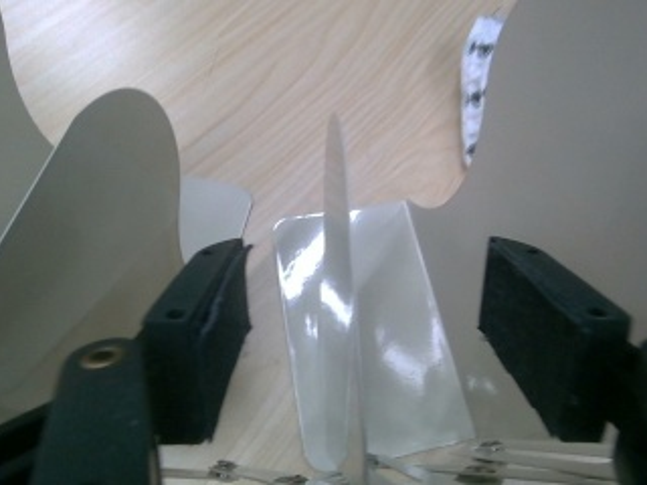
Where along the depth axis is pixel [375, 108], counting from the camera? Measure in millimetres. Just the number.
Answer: 297
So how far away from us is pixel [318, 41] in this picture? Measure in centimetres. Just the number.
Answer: 31.8
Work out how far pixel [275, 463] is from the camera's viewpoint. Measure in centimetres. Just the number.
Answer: 20.8
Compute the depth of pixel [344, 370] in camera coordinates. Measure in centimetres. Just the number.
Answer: 22.7
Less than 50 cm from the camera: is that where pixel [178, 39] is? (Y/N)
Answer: Y.
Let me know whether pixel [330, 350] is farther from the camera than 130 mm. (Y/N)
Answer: Y.
